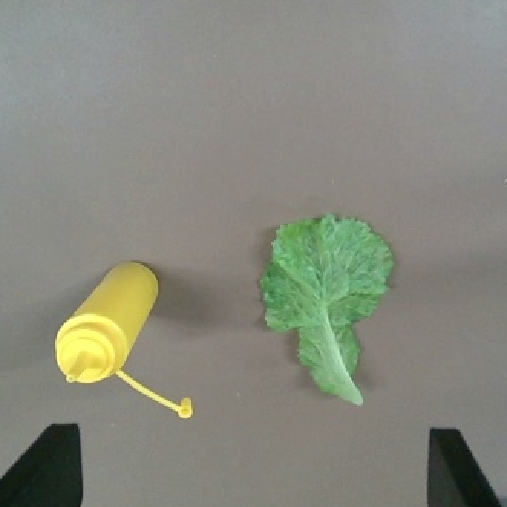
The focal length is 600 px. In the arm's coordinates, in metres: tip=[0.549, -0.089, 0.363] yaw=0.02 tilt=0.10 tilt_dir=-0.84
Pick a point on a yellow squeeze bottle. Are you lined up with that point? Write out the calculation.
Yellow squeeze bottle: at (97, 339)
Going straight down, the gripper lands at: (255, 215)
Offset right in the picture ~ -0.104 m
Offset up in the picture ~ -0.053 m
Picture right, in the arm's axes = (cos(yaw), sin(yaw)) = (cos(0.02), sin(0.02)) = (1.000, 0.020)
Picture up, in the arm's axes = (-sin(yaw), cos(yaw)) = (-0.020, 1.000)
Move = offset right * picture right + offset up * picture up = -0.104 * (1.000, 0.020) + (-0.053) * (-0.020, 1.000) = (-0.103, -0.055) m
New position = tip + move = (0.549, -0.089) + (-0.103, -0.055) = (0.446, -0.144) m
Length of the move = sqrt((-0.103)**2 + (-0.055)**2) = 0.117 m
Lined up (within 0.02 m)? 0.117 >= 0.02, so no
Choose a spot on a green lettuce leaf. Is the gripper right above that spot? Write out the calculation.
Green lettuce leaf: at (323, 281)
Going straight down, the gripper lands at: (255, 215)
Offset right in the picture ~ 0.058 m
Offset up in the picture ~ -0.056 m
Picture right, in the arm's axes = (cos(yaw), sin(yaw)) = (cos(0.02), sin(0.02)) = (1.000, 0.020)
Picture up, in the arm's axes = (-sin(yaw), cos(yaw)) = (-0.020, 1.000)
Move = offset right * picture right + offset up * picture up = 0.058 * (1.000, 0.020) + (-0.056) * (-0.020, 1.000) = (0.059, -0.055) m
New position = tip + move = (0.549, -0.089) + (0.059, -0.055) = (0.608, -0.144) m
Length of the move = sqrt(0.059**2 + (-0.055)**2) = 0.081 m
Lined up (within 0.02 m)? 0.081 >= 0.02, so no
